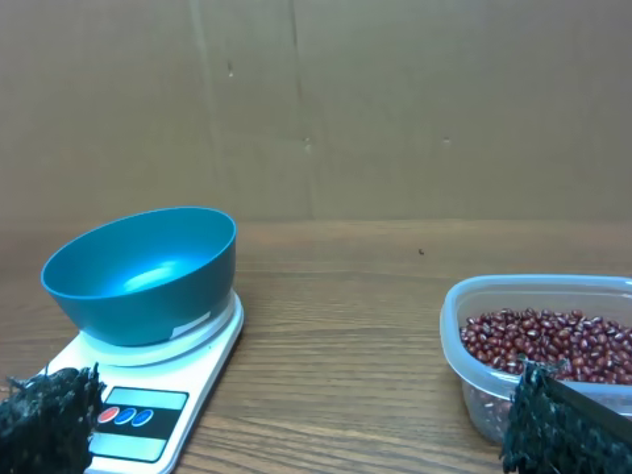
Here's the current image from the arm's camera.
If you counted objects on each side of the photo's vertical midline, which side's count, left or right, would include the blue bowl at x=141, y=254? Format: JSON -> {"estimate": "left"}
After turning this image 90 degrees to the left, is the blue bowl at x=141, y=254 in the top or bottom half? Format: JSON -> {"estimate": "bottom"}
